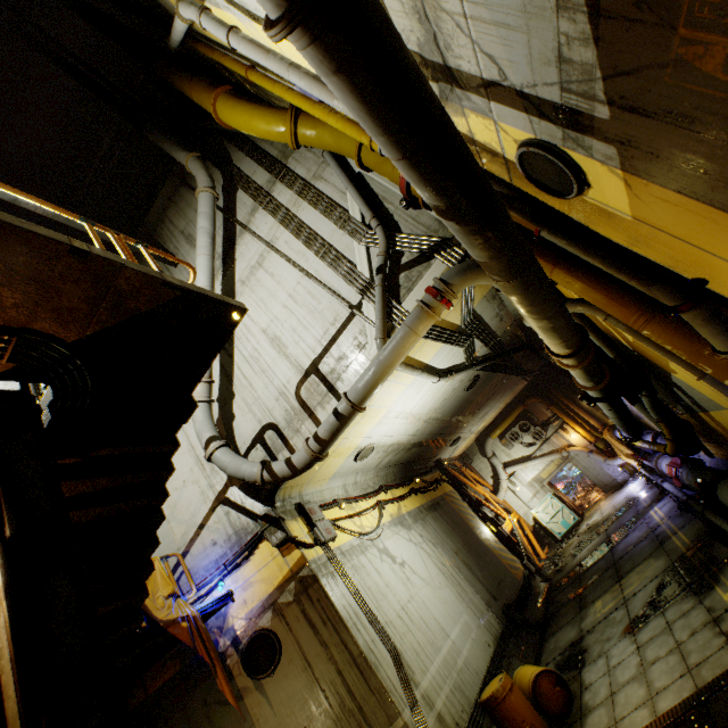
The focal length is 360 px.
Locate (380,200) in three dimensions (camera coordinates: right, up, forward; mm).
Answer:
(402, 3976, 8867)

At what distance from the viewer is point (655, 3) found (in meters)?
1.88

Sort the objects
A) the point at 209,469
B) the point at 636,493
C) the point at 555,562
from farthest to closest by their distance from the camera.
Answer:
the point at 555,562 → the point at 636,493 → the point at 209,469

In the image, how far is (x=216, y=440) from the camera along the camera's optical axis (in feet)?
29.7

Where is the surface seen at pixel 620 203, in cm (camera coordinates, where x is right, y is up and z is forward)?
(250, 157, 354)

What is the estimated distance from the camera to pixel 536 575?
53.9ft

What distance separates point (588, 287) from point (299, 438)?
682cm

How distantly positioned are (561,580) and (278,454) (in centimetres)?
1292

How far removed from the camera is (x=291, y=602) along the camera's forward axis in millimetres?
8086

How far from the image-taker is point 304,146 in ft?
33.1

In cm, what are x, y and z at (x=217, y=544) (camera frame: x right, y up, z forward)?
(-355, -438, 885)

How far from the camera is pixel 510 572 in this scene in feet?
49.0

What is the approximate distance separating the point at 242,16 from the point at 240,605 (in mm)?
11616

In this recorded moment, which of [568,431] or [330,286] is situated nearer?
[330,286]

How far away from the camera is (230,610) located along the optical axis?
8078 mm

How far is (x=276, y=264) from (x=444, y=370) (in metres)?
5.94

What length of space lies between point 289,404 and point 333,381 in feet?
4.79

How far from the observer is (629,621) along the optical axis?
26.6ft

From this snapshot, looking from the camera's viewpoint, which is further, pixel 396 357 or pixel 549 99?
pixel 396 357

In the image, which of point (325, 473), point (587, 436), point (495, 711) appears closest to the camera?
point (495, 711)

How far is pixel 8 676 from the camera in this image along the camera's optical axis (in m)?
2.92

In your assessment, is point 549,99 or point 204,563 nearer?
point 549,99

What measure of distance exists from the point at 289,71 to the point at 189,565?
10155 millimetres
